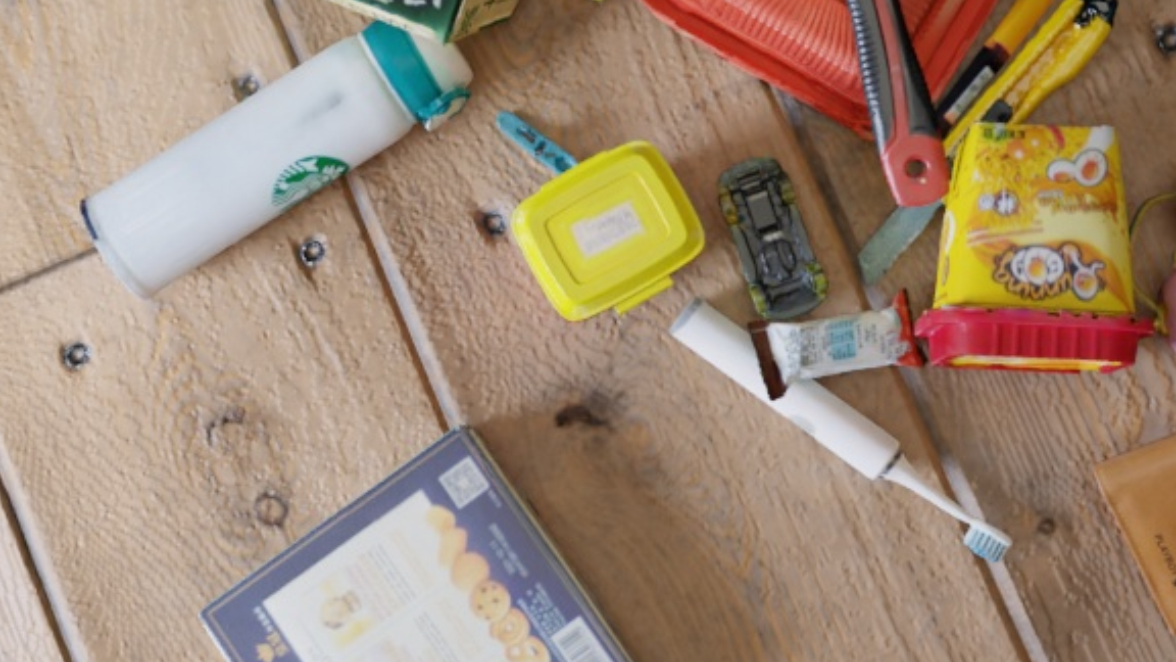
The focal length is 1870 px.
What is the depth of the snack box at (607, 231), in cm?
102.6
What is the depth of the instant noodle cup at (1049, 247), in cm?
99.5
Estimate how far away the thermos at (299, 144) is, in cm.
104.8
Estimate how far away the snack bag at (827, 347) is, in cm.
102.7
